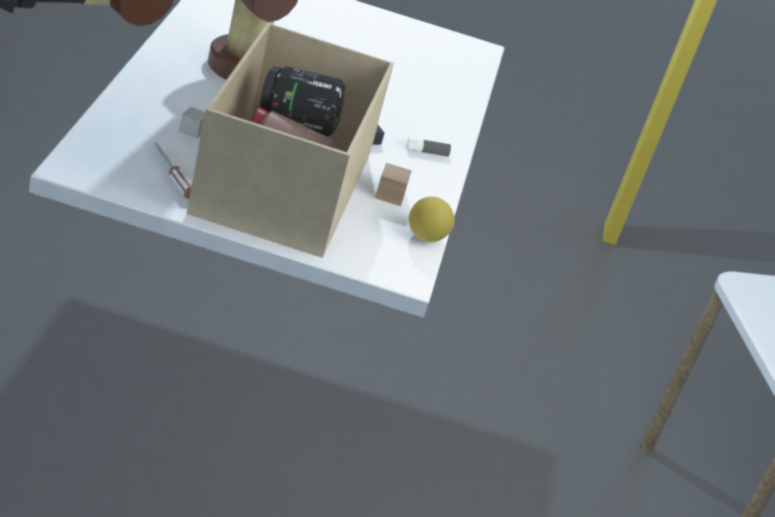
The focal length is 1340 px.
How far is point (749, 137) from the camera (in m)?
4.17
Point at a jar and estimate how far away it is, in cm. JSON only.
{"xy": [304, 98], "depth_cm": 190.2}
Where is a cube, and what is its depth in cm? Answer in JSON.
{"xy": [393, 184], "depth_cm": 199.6}
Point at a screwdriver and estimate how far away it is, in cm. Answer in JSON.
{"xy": [175, 173], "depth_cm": 190.8}
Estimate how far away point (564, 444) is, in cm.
278.8
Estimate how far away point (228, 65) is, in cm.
217.7
